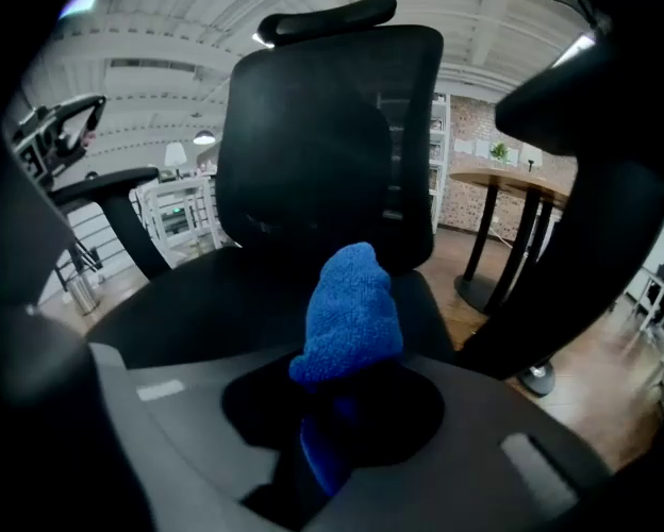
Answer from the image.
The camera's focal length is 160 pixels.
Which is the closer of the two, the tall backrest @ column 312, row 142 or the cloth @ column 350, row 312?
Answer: the cloth
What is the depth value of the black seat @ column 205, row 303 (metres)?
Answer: about 0.198 metres
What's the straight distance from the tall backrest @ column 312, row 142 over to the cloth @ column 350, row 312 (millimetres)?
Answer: about 275 millimetres
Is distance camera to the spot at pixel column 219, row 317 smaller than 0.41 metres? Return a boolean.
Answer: true
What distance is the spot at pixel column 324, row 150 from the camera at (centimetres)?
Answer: about 22.6 centimetres
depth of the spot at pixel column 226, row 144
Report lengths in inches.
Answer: about 10.4 inches
